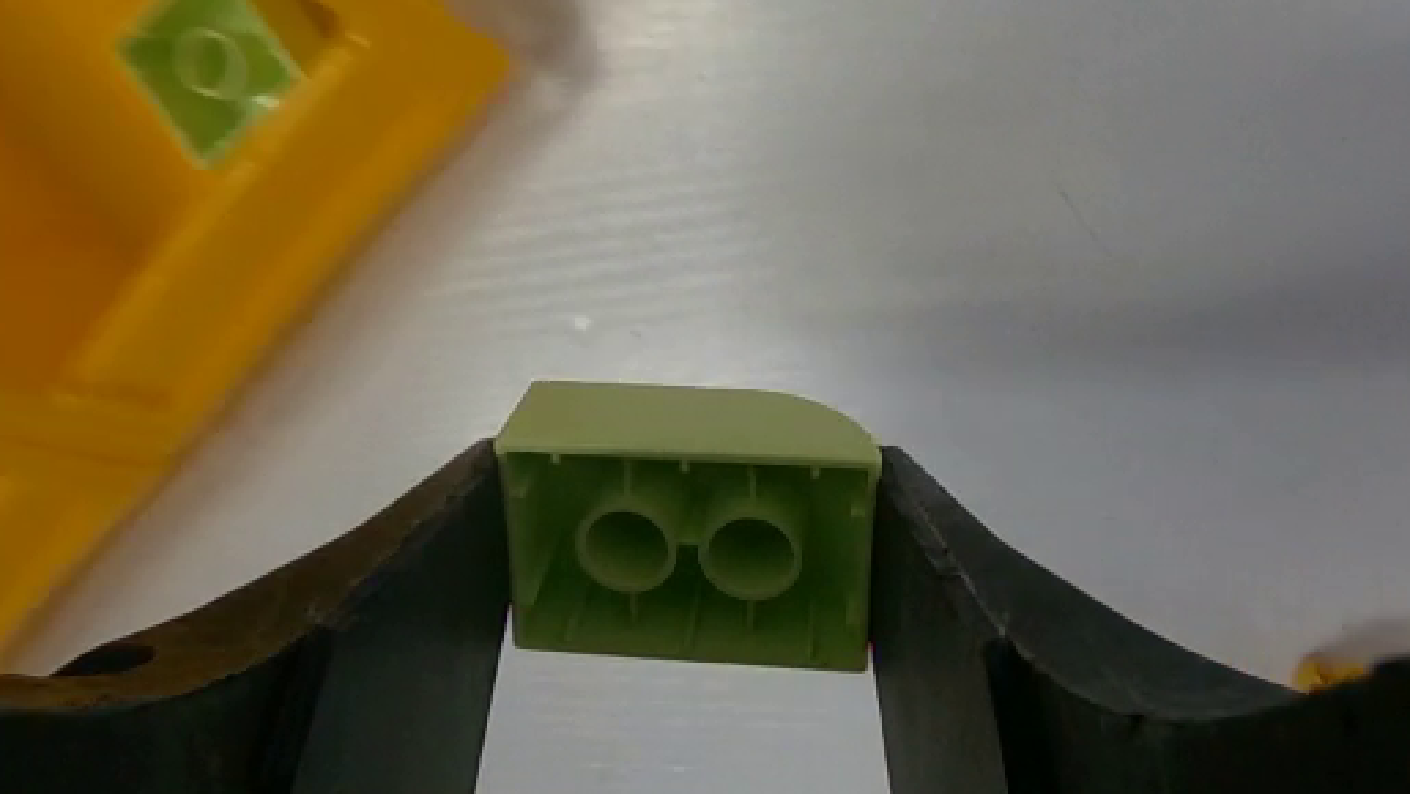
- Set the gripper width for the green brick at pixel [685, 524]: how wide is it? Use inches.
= 1.8
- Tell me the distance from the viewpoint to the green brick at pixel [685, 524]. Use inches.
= 5.3
